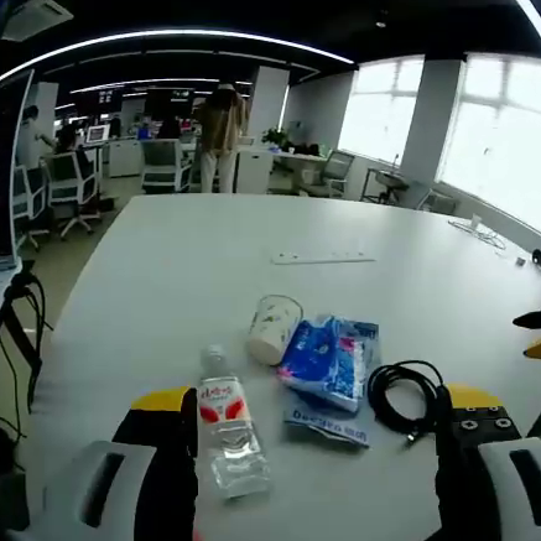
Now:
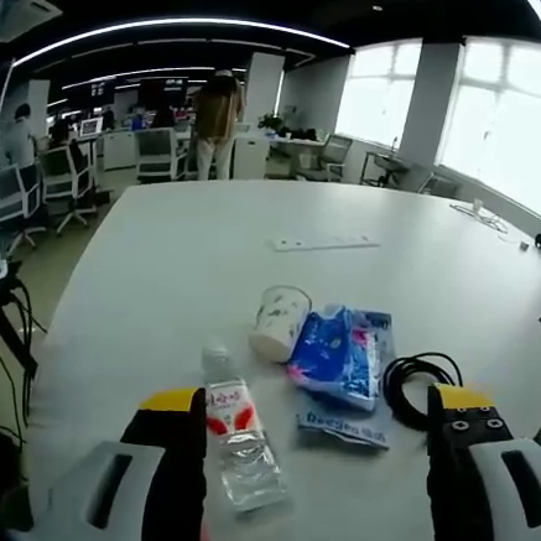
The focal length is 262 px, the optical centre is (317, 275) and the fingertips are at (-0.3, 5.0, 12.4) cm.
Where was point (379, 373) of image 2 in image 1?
[364, 378]
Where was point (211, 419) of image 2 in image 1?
[203, 408]
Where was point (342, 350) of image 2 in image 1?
[329, 356]
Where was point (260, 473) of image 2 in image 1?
[247, 460]
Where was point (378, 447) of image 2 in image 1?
[359, 445]
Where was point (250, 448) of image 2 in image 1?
[239, 436]
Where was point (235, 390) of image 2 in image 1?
[228, 385]
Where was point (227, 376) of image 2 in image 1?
[221, 374]
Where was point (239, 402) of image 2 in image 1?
[231, 396]
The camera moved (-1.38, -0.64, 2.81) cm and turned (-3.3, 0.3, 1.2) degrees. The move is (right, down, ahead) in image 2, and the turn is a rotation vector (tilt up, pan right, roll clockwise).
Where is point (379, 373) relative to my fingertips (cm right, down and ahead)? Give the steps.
Match in image 1: (364, 378)
Lens distortion: too large to triangulate
Estimated depth ≈ 30.4 cm
Right of the camera ≈ 7.7 cm
Down from the camera ≈ 12.2 cm
Offset = (right, down, depth) − fingertips = (7.7, 12.2, 30.4) − (-0.3, 5.0, 12.4) = (8.0, 7.2, 18.0) cm
Between the fingers? no
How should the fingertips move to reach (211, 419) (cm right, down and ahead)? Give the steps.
Match in image 1: (203, 408)
Lens distortion: large, but it has little effect on this depth
With the camera's turn undone = (203, 408) rotated by (3.3, -0.3, -1.2) degrees = (207, 392)
Shift in y = 392 − 419 = -27 px
Pixels from centre = 392 − 275 = 117 px
Depth = (focal length × move down − pixels from centre × move ahead) ÷ shift = (262 × (-0.64) − 117 × 2.81) ÷ (-27) = (-167.68 − 328.77) ÷ (-27) = -496.45 ÷ (-27) = 18.4 cm
Right of the camera ≈ -9.0 cm
Down from the camera ≈ 12.2 cm
Offset = (right, down, depth) − fingertips = (-9.0, 12.2, 18.4) − (-0.3, 5.0, 12.4) = (-8.7, 7.2, 6.0) cm
Between the fingers? no
